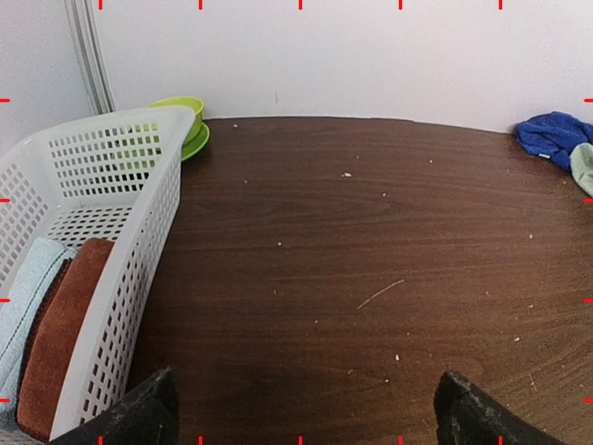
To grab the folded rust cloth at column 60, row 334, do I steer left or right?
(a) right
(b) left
b

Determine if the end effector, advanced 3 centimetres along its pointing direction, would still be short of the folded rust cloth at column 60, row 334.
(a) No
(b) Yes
b

